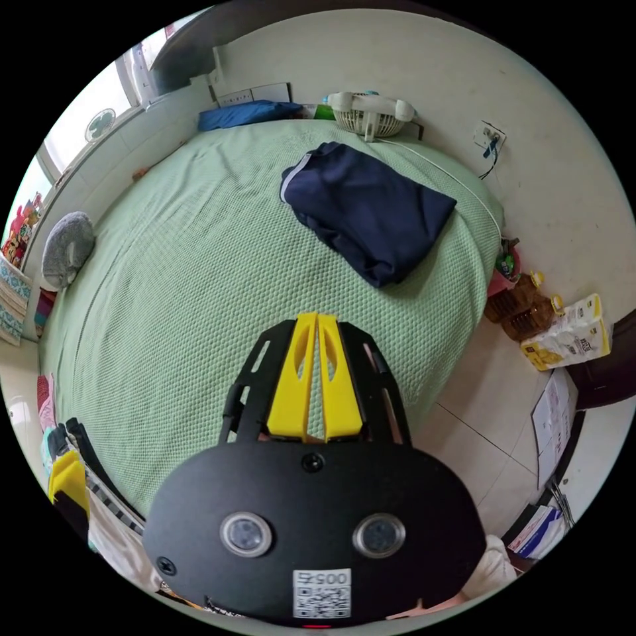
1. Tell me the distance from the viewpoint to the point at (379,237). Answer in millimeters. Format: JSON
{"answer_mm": 244}
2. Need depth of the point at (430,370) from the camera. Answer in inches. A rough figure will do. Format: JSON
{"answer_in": 9}
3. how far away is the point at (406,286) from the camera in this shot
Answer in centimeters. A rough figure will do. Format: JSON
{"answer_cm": 25}
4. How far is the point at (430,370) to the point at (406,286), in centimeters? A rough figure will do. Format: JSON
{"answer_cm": 12}
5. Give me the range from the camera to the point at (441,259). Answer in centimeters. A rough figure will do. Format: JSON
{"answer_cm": 26}
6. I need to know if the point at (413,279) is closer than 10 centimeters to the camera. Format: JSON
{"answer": false}
